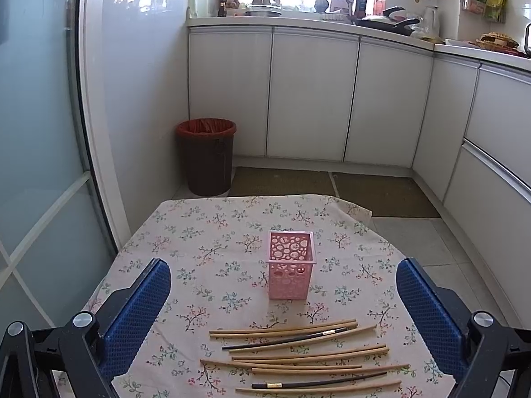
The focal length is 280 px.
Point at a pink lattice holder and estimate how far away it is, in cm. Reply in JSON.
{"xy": [291, 251], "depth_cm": 48.6}
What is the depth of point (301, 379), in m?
0.33
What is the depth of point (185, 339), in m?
0.37
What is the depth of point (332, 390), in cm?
30.7
